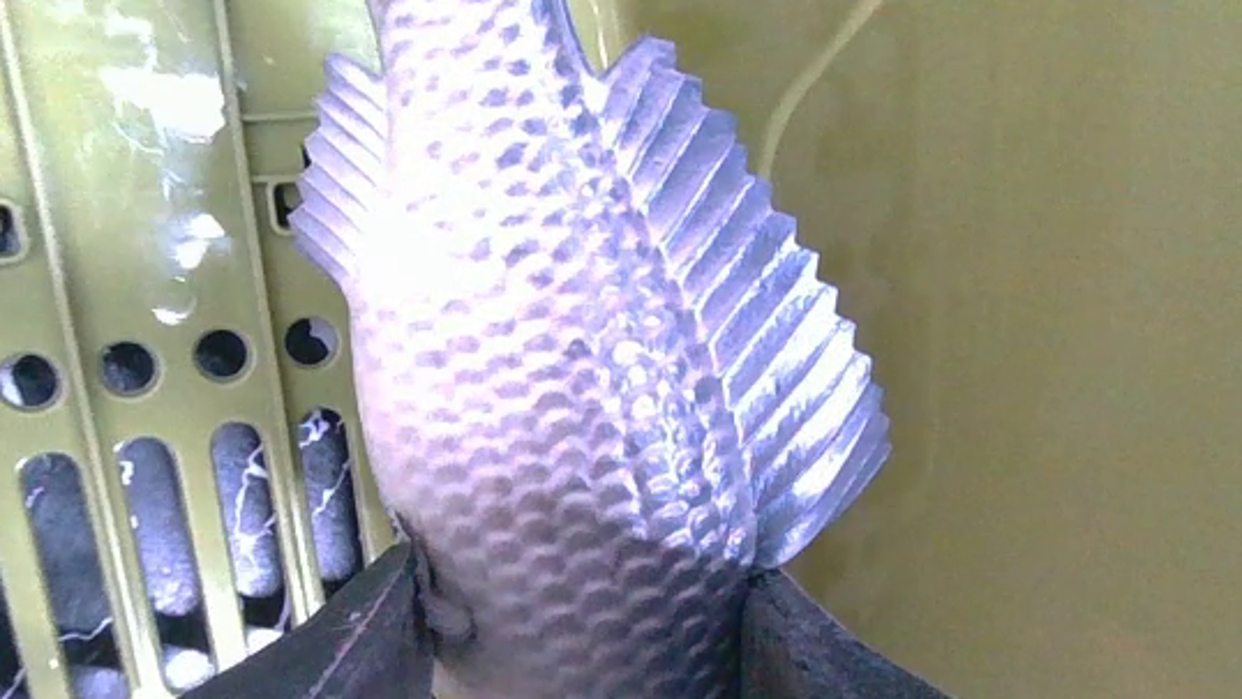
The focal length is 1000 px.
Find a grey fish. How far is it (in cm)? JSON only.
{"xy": [629, 430], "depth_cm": 11.9}
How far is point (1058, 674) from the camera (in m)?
0.139
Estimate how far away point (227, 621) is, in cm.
19.2
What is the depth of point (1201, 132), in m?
0.107
